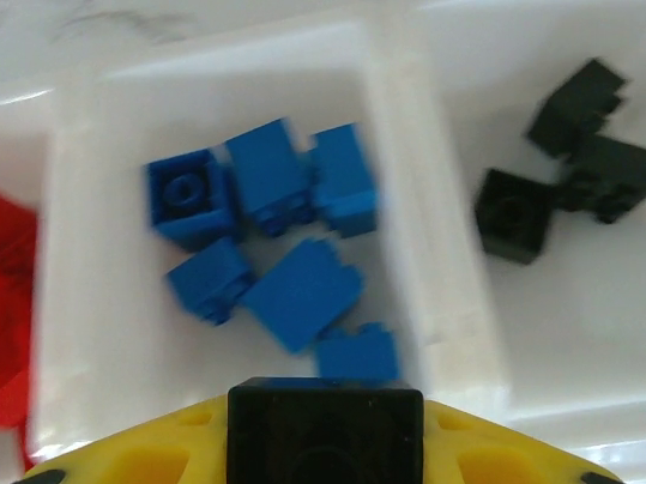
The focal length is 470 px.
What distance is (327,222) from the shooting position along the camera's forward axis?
8.17 inches

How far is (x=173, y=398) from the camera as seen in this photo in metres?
0.196

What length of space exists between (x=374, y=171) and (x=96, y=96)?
0.363 feet

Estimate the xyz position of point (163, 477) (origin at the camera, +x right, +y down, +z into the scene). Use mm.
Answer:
(-23, 35, 69)

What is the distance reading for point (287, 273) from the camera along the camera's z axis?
19.2 cm

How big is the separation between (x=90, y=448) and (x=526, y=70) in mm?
218

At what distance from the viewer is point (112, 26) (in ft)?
0.973

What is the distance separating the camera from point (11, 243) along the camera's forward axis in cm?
23.7

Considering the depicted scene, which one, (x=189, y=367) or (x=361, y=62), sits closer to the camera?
(x=361, y=62)

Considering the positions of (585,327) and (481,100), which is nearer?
(585,327)

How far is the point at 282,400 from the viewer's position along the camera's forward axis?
74 mm

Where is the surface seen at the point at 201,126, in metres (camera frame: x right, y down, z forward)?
(-0.056, -0.053, 0.217)

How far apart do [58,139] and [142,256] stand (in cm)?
5.4

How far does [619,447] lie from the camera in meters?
0.148

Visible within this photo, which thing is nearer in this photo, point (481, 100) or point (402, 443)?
point (402, 443)

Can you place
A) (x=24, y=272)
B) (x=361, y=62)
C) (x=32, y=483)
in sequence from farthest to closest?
(x=24, y=272) → (x=361, y=62) → (x=32, y=483)

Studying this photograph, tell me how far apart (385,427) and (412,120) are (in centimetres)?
11.1

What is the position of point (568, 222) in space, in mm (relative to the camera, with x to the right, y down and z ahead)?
(113, -9, 216)

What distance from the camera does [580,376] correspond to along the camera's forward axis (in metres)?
0.195

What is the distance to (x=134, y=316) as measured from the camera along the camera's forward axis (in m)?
0.176

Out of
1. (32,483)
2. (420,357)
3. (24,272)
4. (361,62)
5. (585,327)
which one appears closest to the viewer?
(32,483)

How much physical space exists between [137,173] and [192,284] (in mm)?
52

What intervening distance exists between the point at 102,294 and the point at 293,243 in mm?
95
